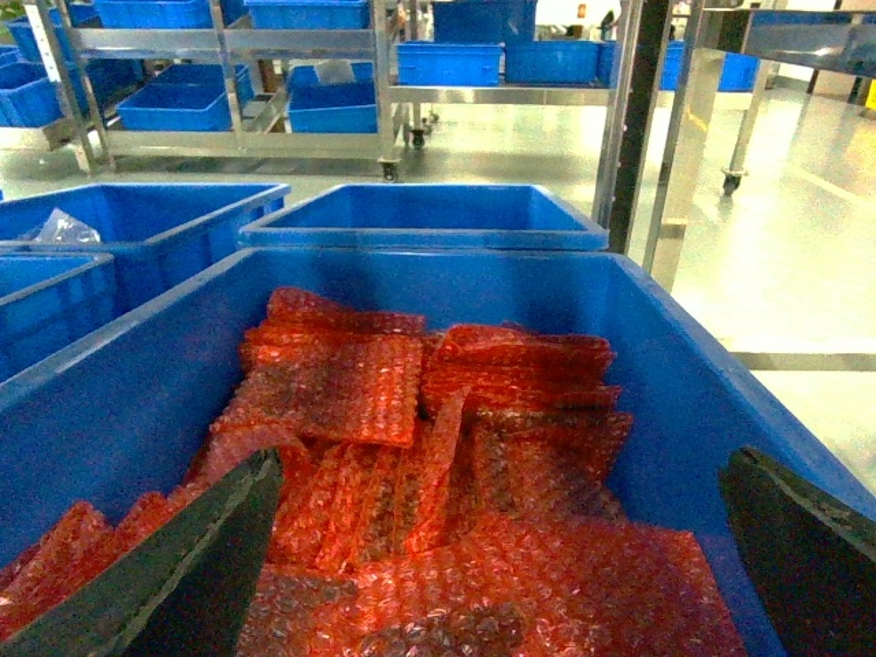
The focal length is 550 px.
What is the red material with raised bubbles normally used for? It is used to cushion and protect items during packing or shipping.
the depth at the blue crate near (671,356)? Roughly is fine. 34 centimeters
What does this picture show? A gripper is positioned over a large blue bin holding red bubble wrap packaging, with more blue bins and metal shelving in the background.
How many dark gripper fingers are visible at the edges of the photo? Two
Looking at the gripper, is the blue crate near (671,356) off to its left or its right? Right
